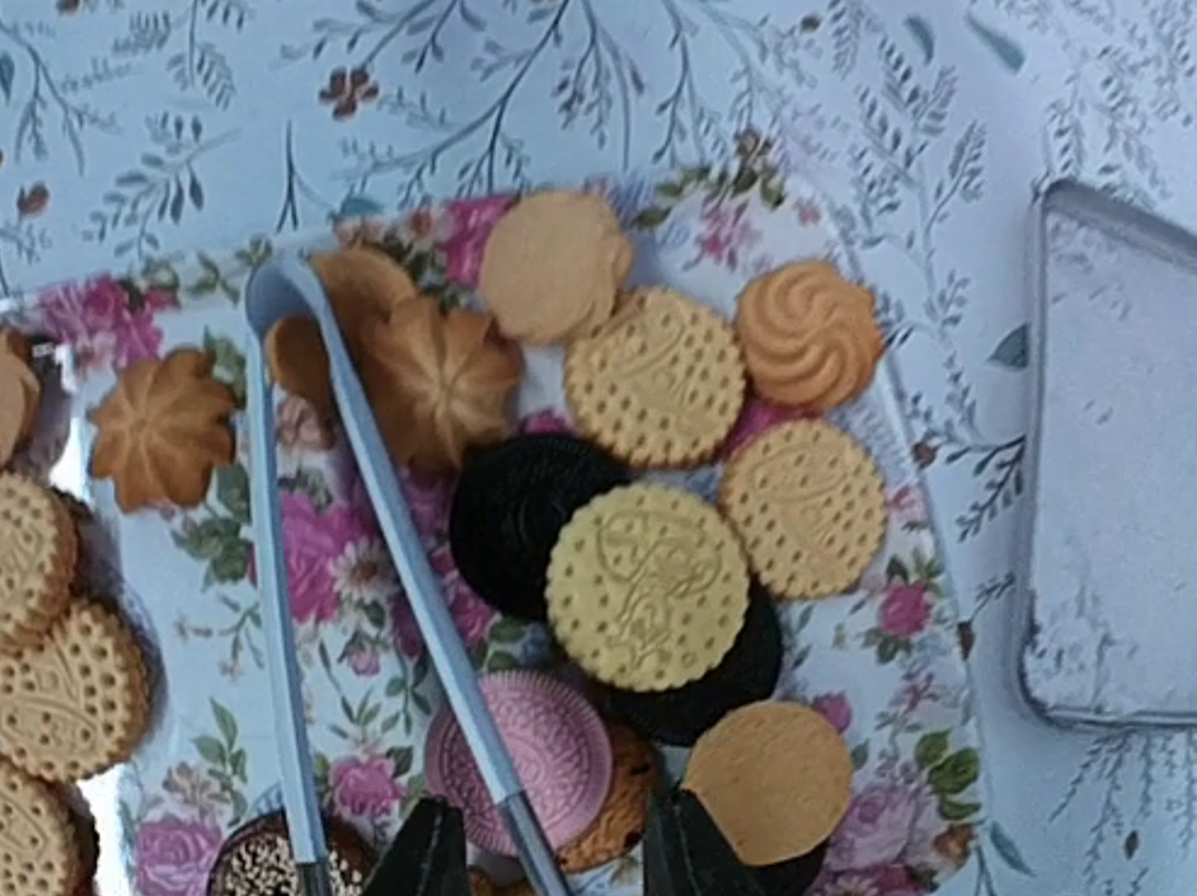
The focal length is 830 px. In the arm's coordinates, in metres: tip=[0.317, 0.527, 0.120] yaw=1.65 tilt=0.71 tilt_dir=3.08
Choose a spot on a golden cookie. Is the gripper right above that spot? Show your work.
Golden cookie: at (802, 498)
Where the gripper would land: (506, 733)
Offset right in the image ≈ 0.077 m
Offset up in the image ≈ 0.054 m
Image right, in the arm's axes = (cos(yaw), sin(yaw)) = (cos(1.65), sin(1.65)) = (-0.079, 0.997)
Image up, in the arm's axes = (-sin(yaw), cos(yaw)) = (-0.997, -0.079)
Move = offset right · image right + offset up · image up = 0.077 · (-0.079, 0.997) + 0.054 · (-0.997, -0.079) = (-0.060, 0.073) m
Target = tip + move = (0.317, 0.527) + (-0.060, 0.073) = (0.257, 0.600) m
Distance to move = √((-0.060)² + 0.073²) = 0.094 m
Lined up (within 0.02 m)? 0.094 ≥ 0.02, so no
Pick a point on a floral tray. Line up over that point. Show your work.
Floral tray: at (872, 656)
Where the gripper would land: (506, 733)
Offset right in the image ≈ 0.101 m
Offset up in the image ≈ 0.011 m
Image right, in the arm's axes = (cos(yaw), sin(yaw)) = (cos(1.65), sin(1.65)) = (-0.079, 0.997)
Image up, in the arm's axes = (-sin(yaw), cos(yaw)) = (-0.997, -0.079)
Move = offset right · image right + offset up · image up = 0.101 · (-0.079, 0.997) + 0.011 · (-0.997, -0.079) = (-0.019, 0.100) m
Target = tip + move = (0.317, 0.527) + (-0.019, 0.100) = (0.298, 0.627) m
Distance to move = √((-0.019)² + 0.100²) = 0.102 m
Lined up before moving (within 0.02 m)? 0.102 ≥ 0.02, so no
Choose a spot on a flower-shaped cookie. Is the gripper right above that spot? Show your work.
Flower-shaped cookie: at (166, 433)
Where the gripper would land: (506, 733)
Offset right in the image ≈ -0.084 m
Offset up in the image ≈ 0.070 m
Image right, in the arm's axes = (cos(yaw), sin(yaw)) = (cos(1.65), sin(1.65)) = (-0.079, 0.997)
Image up, in the arm's axes = (-sin(yaw), cos(yaw)) = (-0.997, -0.079)
Move = offset right · image right + offset up · image up = -0.084 · (-0.079, 0.997) + 0.070 · (-0.997, -0.079) = (-0.063, -0.089) m
Target = tip + move = (0.317, 0.527) + (-0.063, -0.089) = (0.254, 0.438) m
Distance to move = √((-0.063)² + (-0.089)²) = 0.109 m
Lined up (within 0.02 m)? 0.109 ≥ 0.02, so no
